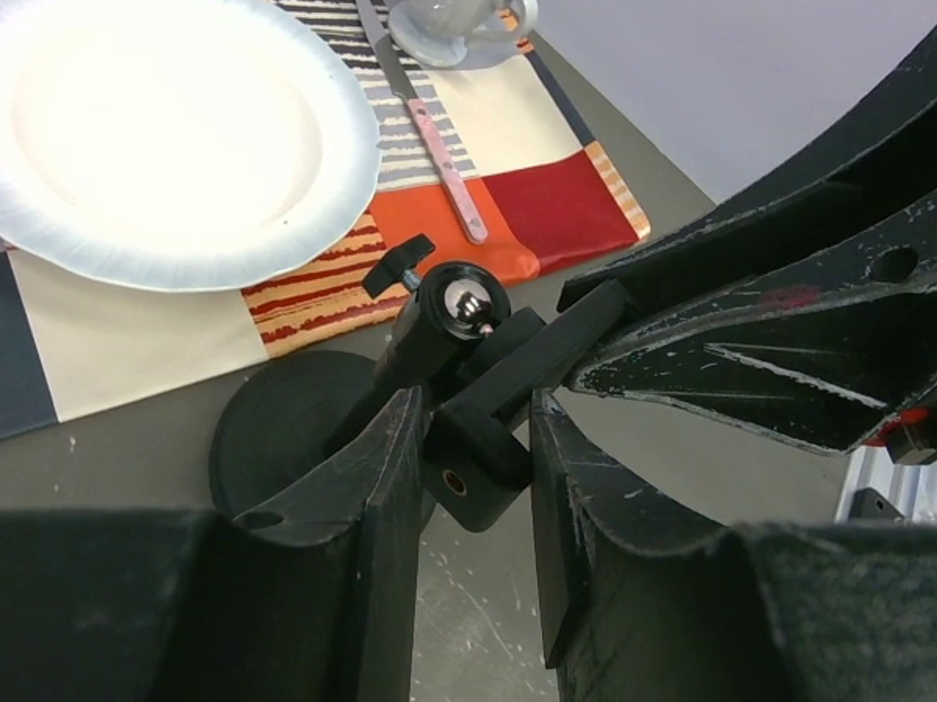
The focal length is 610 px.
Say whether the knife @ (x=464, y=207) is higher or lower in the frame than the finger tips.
In the frame, the knife @ (x=464, y=207) appears higher than the finger tips.
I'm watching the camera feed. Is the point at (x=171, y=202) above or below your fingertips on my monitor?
The point at (x=171, y=202) appears above the fingertips in the picture.
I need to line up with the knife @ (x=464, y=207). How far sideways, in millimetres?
Best guess: 10 millimetres left.
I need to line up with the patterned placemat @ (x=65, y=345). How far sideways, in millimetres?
Best guess: 188 millimetres left.
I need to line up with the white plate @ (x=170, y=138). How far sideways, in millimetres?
Best guess: 164 millimetres left.
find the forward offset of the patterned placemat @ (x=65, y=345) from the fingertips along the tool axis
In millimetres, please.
Roughly 87 millimetres ahead of the tips.
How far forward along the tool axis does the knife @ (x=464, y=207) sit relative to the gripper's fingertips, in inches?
Roughly 9.3 inches ahead of the tips.
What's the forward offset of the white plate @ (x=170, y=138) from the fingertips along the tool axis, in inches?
Close to 7.9 inches.
